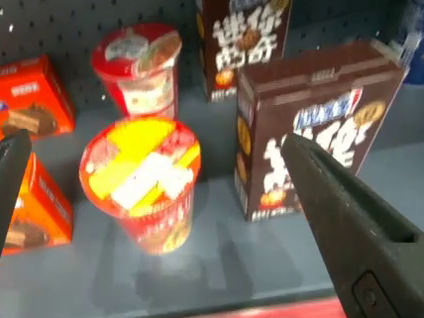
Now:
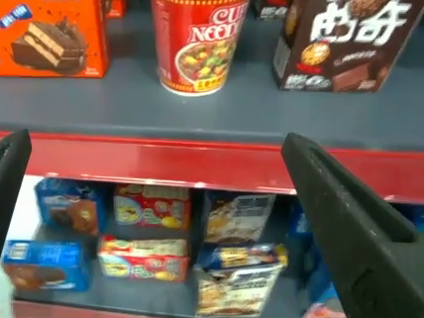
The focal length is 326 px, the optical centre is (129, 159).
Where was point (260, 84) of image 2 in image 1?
[226, 215]
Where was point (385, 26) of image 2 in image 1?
hidden
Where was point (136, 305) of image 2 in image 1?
out of view
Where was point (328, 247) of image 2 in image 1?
on the gripper
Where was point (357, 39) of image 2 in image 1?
hidden
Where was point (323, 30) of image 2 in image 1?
[275, 183]
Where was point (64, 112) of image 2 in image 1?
[43, 300]
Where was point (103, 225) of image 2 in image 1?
hidden
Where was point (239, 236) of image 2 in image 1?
hidden
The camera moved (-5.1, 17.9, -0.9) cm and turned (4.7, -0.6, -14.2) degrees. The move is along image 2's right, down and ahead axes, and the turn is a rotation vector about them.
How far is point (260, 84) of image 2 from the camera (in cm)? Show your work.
Same point in image 1: (226, 215)
Lens distortion: small
Without the rotation = (226, 215) rotated by (-4.7, 0.6, 14.2) degrees = (211, 266)
Parallax in y = 266 − 84 = 182 px
Pixels from centre = 266 − 159 = 107 px
Depth = (focal length × move down − pixels from centre × move ahead) ÷ parallax = (326 × 17.9 − 107 × (-0.9)) ÷ 182 = (5835.4 − (-96.3)) ÷ 182 = 5931.7 ÷ 182 = 32.6 cm
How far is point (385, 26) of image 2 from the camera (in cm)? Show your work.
Same point in image 1: hidden, so can't triangulate
Depth by eye ≈ 26.2 cm
